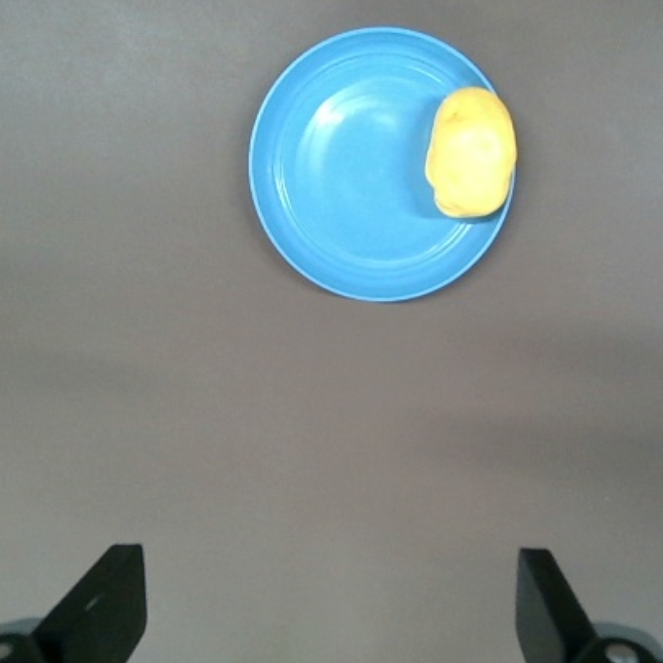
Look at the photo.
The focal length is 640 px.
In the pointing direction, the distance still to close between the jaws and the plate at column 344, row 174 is 34.9 centimetres.
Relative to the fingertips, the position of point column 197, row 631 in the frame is lower.
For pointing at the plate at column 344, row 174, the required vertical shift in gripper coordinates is up.
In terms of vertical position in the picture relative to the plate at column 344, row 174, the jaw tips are further down.
